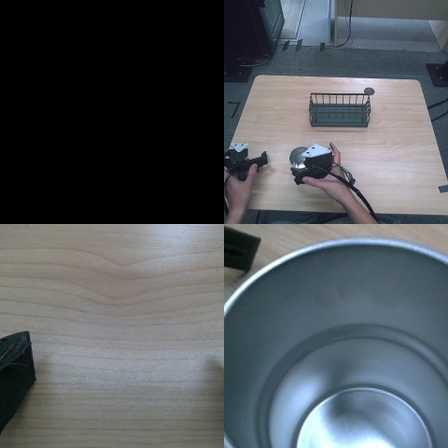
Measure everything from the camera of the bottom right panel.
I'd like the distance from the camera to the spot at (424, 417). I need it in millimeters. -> 138 mm
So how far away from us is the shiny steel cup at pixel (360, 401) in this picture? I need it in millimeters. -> 152 mm
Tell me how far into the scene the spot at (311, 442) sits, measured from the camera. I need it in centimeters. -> 14.4 cm
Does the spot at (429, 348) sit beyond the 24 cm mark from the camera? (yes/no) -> no
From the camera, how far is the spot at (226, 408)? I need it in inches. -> 3.0 in
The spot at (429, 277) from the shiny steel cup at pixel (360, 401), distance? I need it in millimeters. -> 73 mm
